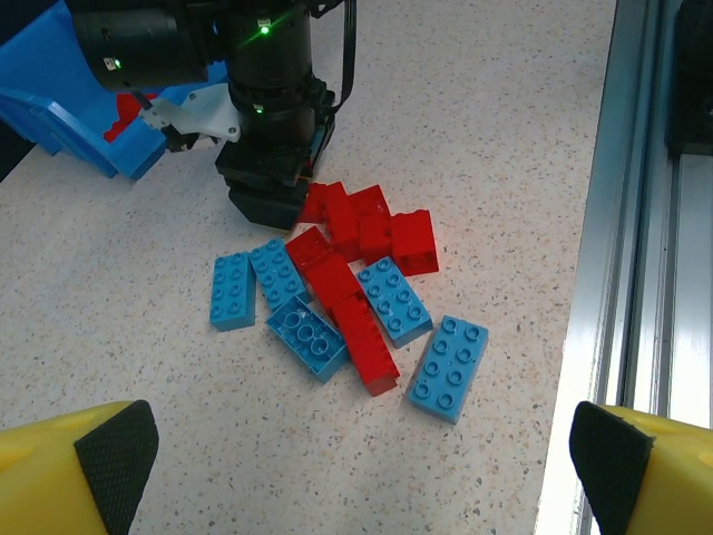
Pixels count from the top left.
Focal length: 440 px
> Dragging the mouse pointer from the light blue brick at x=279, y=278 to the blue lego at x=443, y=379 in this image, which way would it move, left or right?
right
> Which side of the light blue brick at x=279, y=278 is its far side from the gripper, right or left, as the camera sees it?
left
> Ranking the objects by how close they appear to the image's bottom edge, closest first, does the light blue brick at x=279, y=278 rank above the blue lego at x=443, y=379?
no
